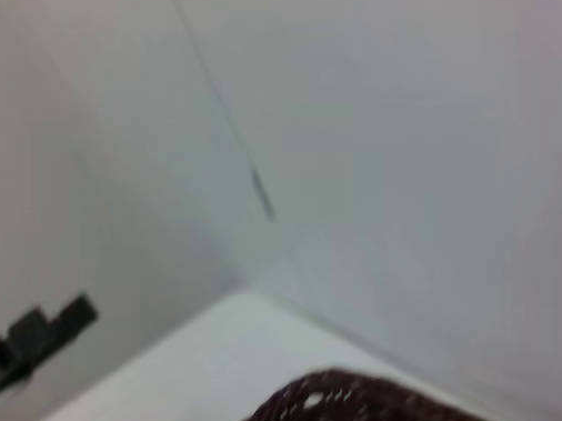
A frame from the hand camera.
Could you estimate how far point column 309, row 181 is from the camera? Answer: Around 20.4 in
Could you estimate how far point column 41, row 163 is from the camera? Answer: Around 42.0 in
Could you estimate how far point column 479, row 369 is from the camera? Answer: Around 17.5 in
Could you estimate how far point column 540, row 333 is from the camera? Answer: Around 14.9 in
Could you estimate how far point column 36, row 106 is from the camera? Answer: Around 41.6 in
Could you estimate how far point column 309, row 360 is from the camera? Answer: Around 25.1 in
